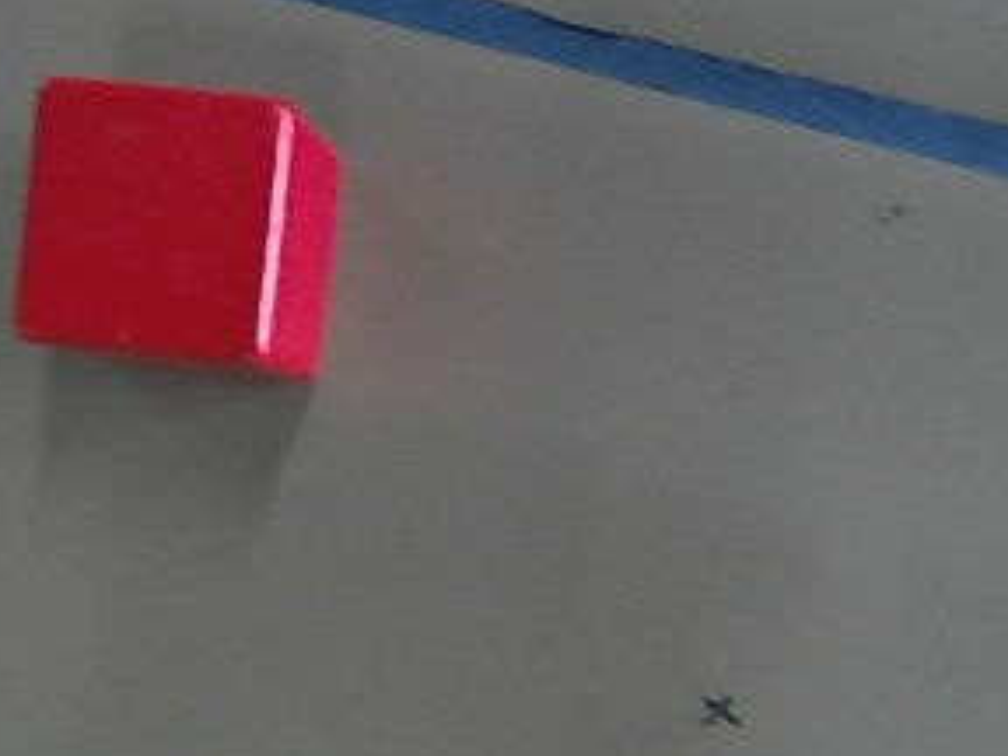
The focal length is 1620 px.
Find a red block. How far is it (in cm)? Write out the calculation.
Pixel: (180, 229)
Edges: (26, 210), (332, 242)
Size in pixels = √((332 − 26)² + (242 − 210)²) = 308 px
Actual size ≈ 6.1 cm
Depth = focal length × actual size ÷ size in pixels = 1620 × 6.1 ÷ 308 = 32.1 cm
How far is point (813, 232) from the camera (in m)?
0.330
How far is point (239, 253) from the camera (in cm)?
29.1
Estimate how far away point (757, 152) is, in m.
0.331
